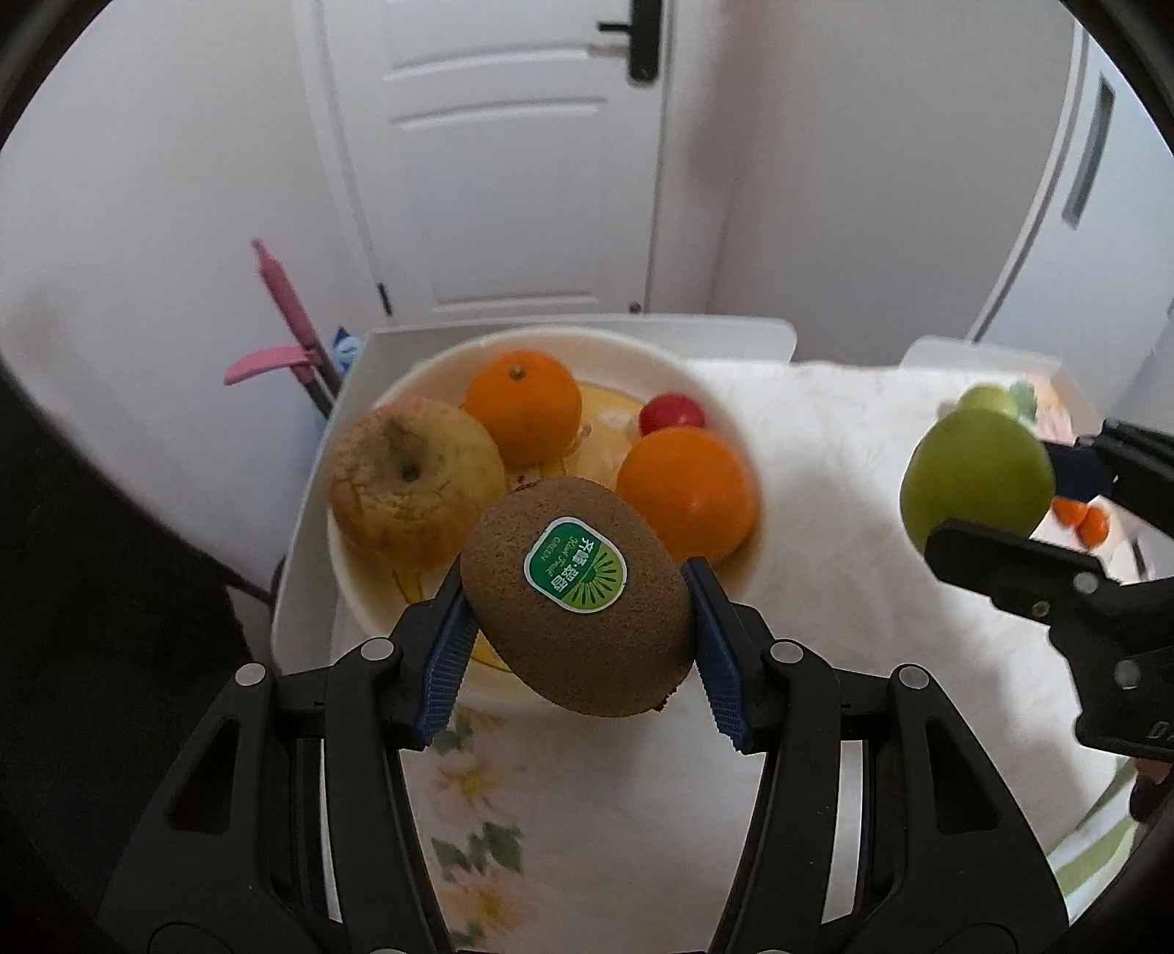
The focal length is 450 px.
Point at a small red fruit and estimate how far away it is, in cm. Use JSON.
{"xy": [662, 412], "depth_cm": 21.4}
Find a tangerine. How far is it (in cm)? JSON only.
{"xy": [695, 492], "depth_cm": 16.5}
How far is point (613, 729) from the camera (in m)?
0.153
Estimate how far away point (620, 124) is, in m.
0.790
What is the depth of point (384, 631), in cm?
15.1
